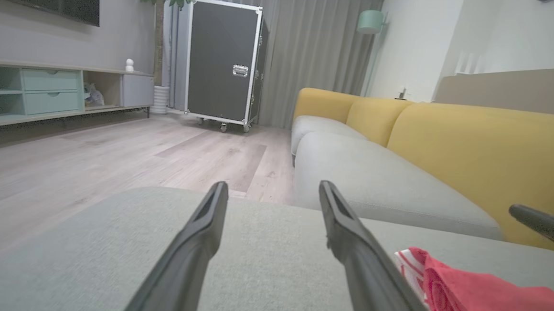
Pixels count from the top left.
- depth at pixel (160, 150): 1.756 m
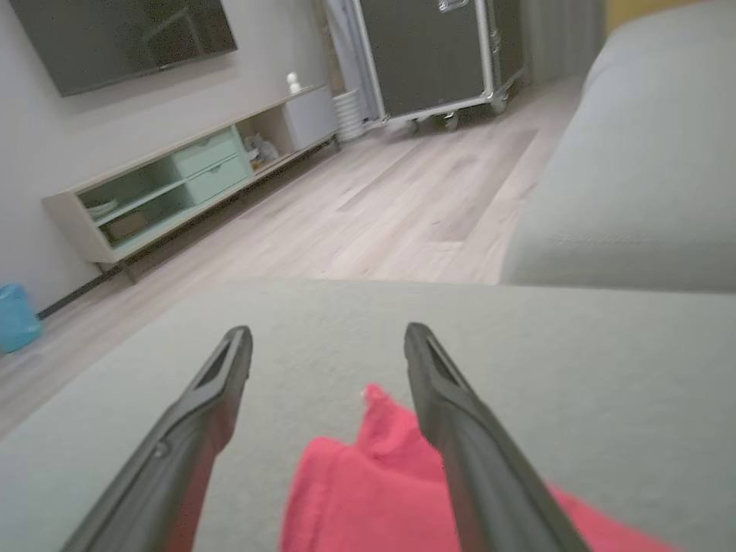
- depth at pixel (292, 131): 2.599 m
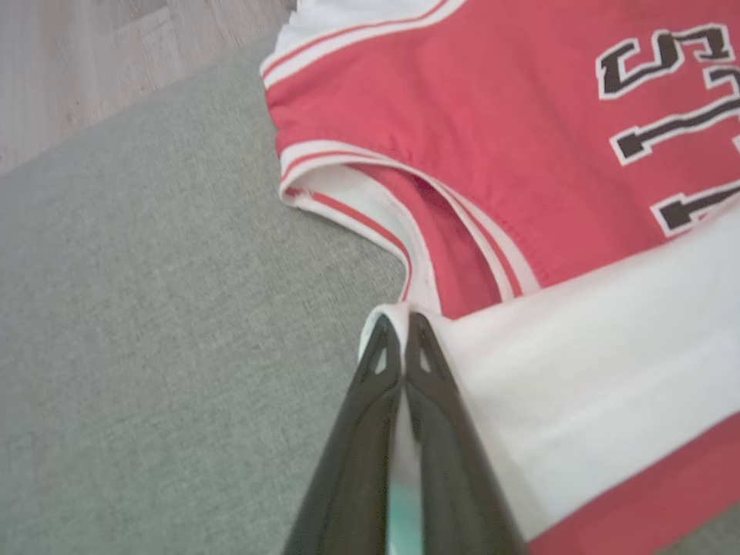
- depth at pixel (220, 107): 0.203 m
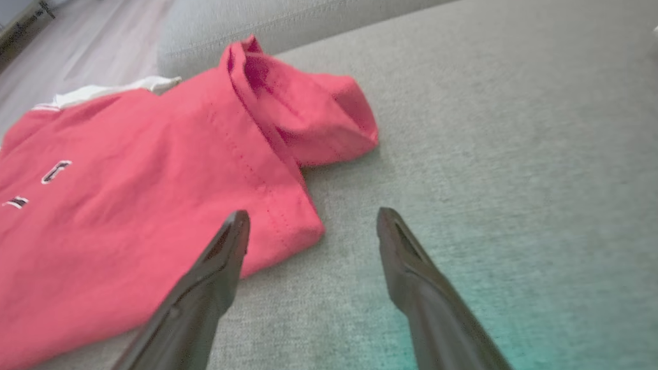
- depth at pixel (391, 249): 0.091 m
